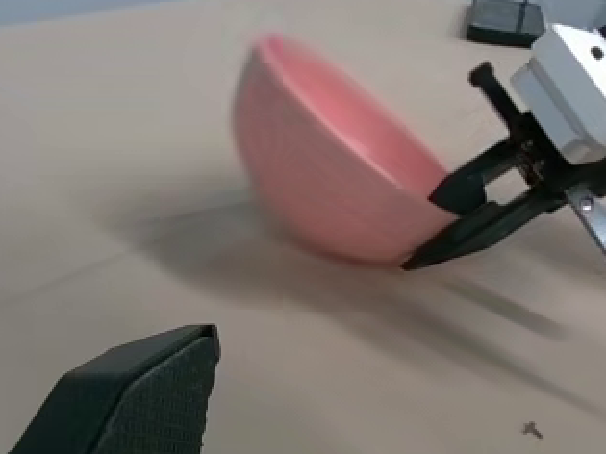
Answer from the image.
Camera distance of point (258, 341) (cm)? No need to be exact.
32 centimeters
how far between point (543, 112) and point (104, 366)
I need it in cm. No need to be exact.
25 centimeters
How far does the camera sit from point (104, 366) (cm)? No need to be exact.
8 centimeters
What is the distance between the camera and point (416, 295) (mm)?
350 millimeters
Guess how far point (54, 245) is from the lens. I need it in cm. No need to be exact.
39 centimeters
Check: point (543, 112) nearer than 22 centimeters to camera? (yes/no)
no
